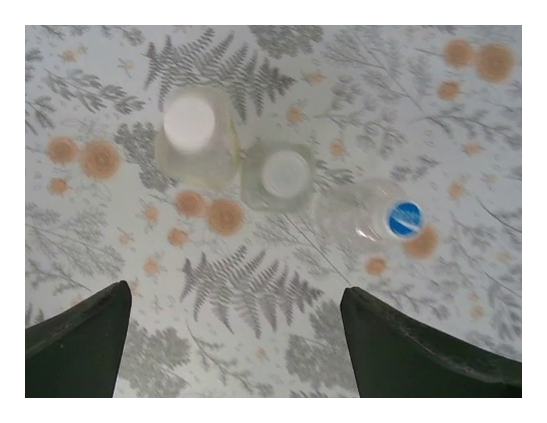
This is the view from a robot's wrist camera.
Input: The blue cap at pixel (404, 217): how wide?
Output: around 2.5 cm
